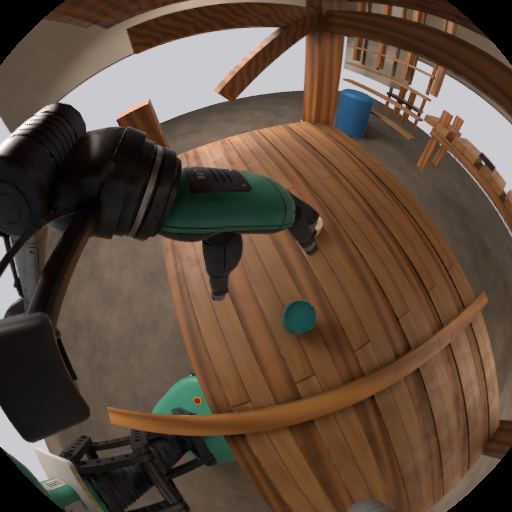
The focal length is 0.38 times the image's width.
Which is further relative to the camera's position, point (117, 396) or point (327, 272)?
point (117, 396)

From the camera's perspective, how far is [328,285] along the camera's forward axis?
39.3 cm

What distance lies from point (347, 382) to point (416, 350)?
0.18 metres

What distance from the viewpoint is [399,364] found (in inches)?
11.16

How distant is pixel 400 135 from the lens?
7.090 feet

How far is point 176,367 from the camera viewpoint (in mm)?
1033

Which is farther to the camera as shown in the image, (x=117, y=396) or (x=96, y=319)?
(x=96, y=319)

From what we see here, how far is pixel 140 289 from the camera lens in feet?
4.23

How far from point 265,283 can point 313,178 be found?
359 mm

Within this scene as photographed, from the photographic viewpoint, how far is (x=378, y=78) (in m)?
1.51

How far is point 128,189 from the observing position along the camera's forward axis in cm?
7.0

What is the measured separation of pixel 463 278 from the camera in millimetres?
350

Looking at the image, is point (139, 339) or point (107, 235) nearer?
point (107, 235)

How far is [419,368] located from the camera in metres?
0.28

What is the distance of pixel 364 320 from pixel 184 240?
0.39 m

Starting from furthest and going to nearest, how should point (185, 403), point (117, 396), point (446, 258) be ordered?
point (117, 396)
point (185, 403)
point (446, 258)

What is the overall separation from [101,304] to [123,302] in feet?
0.92

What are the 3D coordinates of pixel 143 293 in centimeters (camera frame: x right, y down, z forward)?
(-85.7, 28.6, 127.4)

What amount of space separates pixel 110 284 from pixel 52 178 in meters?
1.76

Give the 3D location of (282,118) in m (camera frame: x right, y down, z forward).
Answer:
(0.388, -2.014, 2.301)

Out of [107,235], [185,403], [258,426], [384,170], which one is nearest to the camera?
[107,235]

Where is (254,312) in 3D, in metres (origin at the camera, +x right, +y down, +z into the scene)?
(-0.003, 0.117, 0.387)

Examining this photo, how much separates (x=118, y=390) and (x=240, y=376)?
4.635ft
